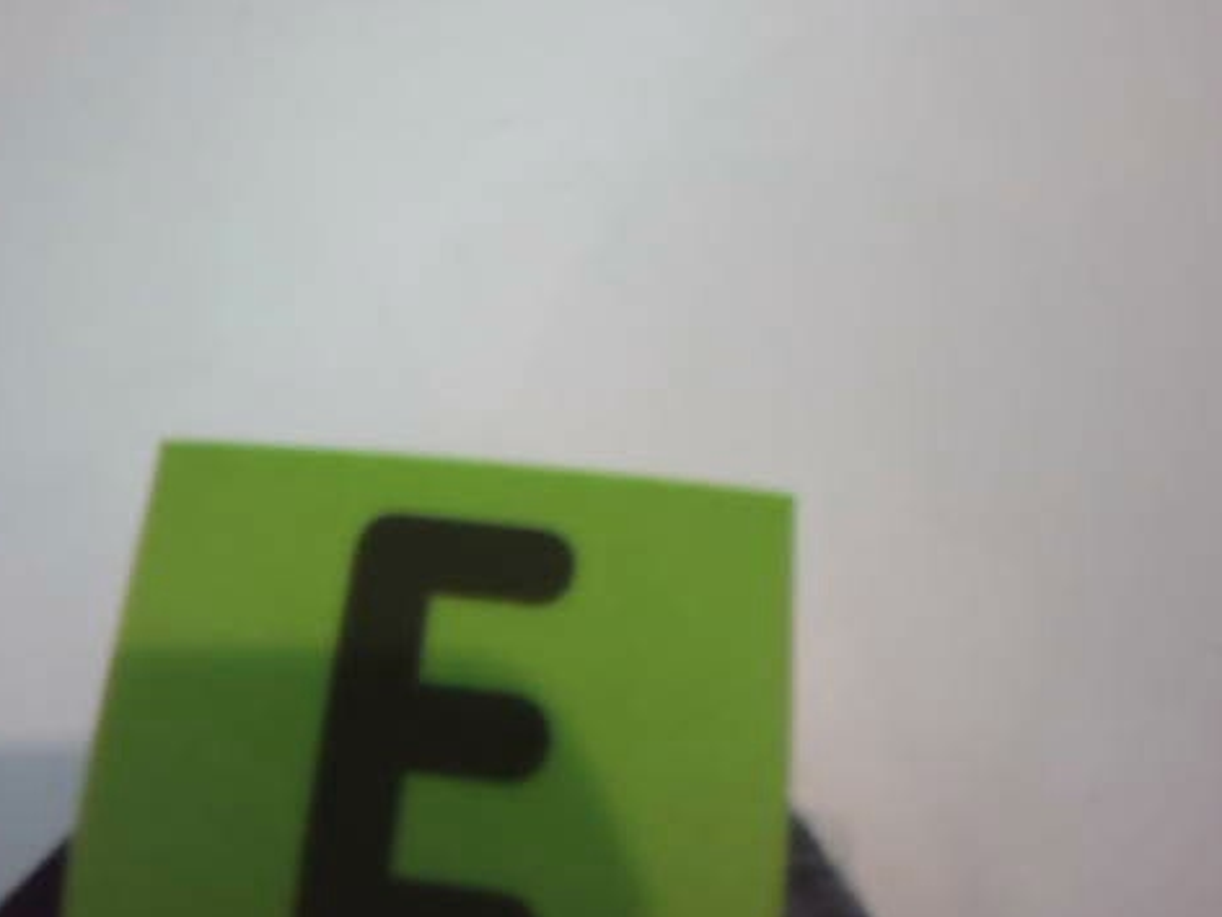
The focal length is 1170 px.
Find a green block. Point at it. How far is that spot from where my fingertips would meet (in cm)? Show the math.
Where the fingertips would meet: at (450, 800), depth: about 9.5 cm
Green block: at (638, 830), depth: about 8.1 cm
Ahead = object depth - fingertip depth = 8.1 - 9.5 = -1.4 cm
Right of the fingertips: about 1.4 cm
Down from the fingertips: about -0.4 cm
Total distance = sqrt(ahead^2 + right^2 + down^2) = sqrt((-1.4)^2 + 1.4^2 + (-0.4)^2) = 2.0 cm
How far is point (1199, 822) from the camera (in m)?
0.18
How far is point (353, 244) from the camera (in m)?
0.21
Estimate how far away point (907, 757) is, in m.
0.18
